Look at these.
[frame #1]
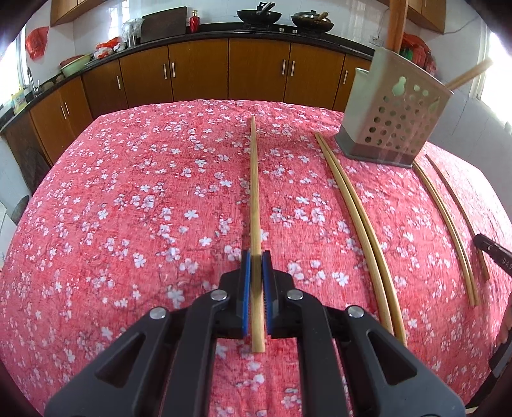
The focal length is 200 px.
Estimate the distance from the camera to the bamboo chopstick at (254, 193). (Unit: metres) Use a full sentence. In this image, the depth of the bamboo chopstick at (254, 193) is roughly 0.167 meters.
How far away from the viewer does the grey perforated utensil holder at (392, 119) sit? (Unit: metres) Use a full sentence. The camera sees the grey perforated utensil holder at (392, 119) at a depth of 0.170 meters.
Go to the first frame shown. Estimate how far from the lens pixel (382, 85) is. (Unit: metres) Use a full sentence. The range from the camera to pixel (382, 85) is 0.138 meters.
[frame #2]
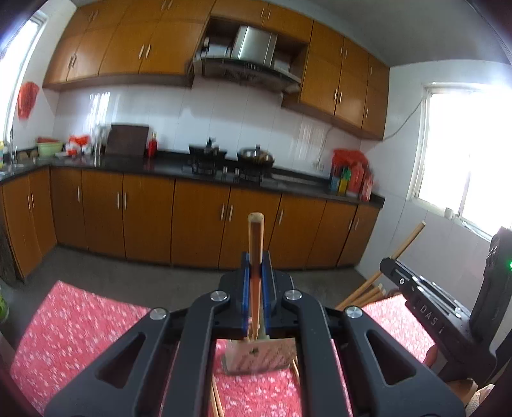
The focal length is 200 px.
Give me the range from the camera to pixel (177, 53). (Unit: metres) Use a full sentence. From the viewpoint of this photo, pixel (177, 53) is 1.056 meters away.
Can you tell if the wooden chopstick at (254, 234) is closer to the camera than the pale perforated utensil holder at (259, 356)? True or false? true
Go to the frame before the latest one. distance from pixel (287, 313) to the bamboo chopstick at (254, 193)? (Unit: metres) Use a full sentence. The distance separating pixel (287, 313) and the bamboo chopstick at (254, 193) is roughly 0.112 meters.
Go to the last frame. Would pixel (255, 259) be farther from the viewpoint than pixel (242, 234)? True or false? false
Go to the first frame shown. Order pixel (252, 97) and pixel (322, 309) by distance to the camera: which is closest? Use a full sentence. Depth-wise, of pixel (252, 97) and pixel (322, 309), the nearer is pixel (322, 309).
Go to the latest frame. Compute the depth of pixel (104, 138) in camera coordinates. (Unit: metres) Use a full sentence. Pixel (104, 138) sits 1.338 meters from the camera.
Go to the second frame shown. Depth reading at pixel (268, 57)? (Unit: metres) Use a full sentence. The distance between the camera and pixel (268, 57) comes out to 1.302 meters.
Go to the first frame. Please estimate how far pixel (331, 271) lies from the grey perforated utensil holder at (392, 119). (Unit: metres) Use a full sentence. Measured point to point, pixel (331, 271) and the grey perforated utensil holder at (392, 119) are 0.187 meters apart.
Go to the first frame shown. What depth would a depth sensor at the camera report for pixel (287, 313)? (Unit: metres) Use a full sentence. The distance from the camera to pixel (287, 313) is 0.071 meters.
